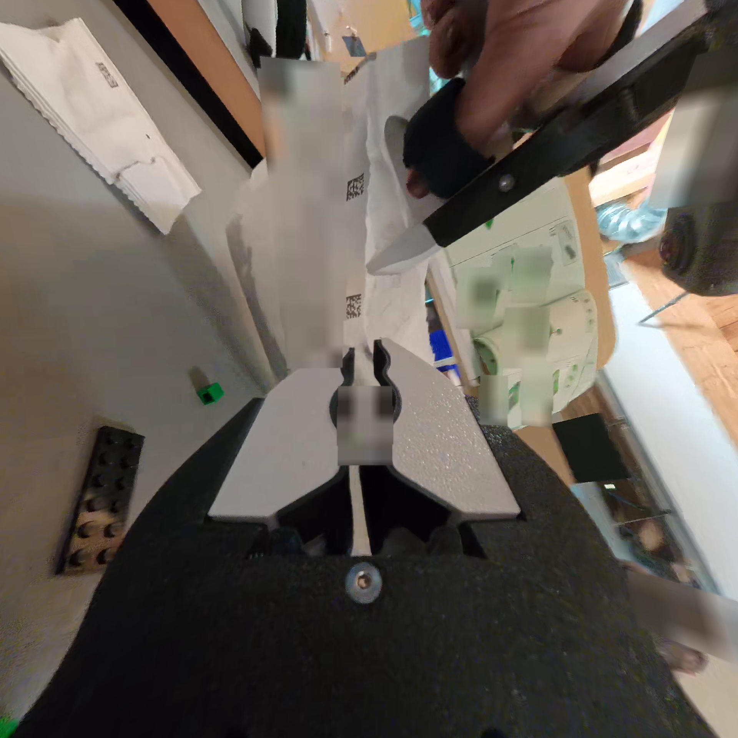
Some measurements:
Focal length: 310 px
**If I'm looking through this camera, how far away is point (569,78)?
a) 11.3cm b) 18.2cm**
a

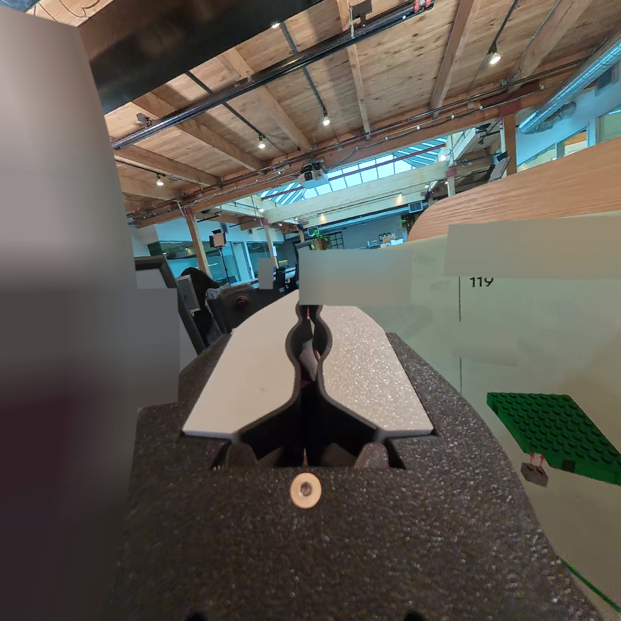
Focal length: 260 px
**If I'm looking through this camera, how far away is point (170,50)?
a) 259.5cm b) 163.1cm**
b

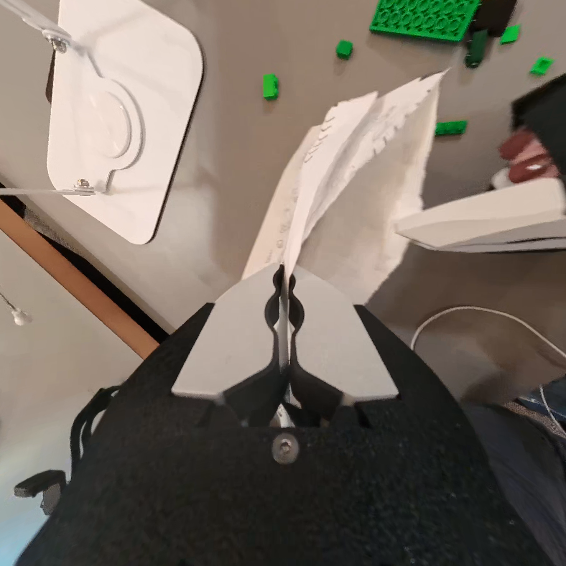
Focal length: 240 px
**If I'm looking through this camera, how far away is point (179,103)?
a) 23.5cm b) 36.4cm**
a

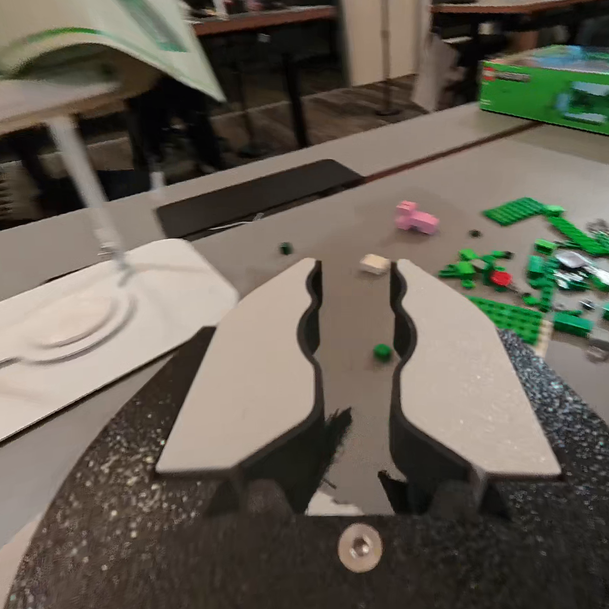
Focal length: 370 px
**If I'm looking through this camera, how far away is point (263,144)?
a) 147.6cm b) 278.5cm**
b

